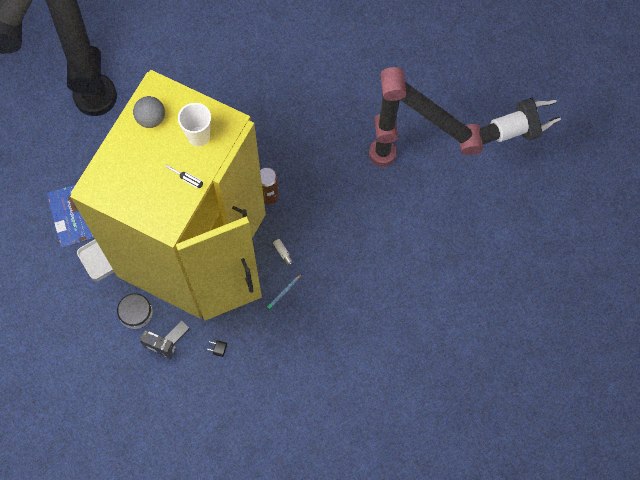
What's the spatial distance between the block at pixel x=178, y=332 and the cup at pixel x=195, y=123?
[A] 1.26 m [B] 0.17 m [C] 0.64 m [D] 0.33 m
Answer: [C]
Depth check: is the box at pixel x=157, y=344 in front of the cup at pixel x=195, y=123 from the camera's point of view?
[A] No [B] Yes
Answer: [A]
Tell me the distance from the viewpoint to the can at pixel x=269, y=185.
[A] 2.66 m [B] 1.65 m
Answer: [A]
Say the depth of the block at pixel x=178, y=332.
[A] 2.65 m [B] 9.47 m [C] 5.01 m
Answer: [A]
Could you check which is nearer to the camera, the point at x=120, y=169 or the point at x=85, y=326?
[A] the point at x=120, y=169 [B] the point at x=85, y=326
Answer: [A]
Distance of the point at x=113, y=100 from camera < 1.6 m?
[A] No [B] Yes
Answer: [A]
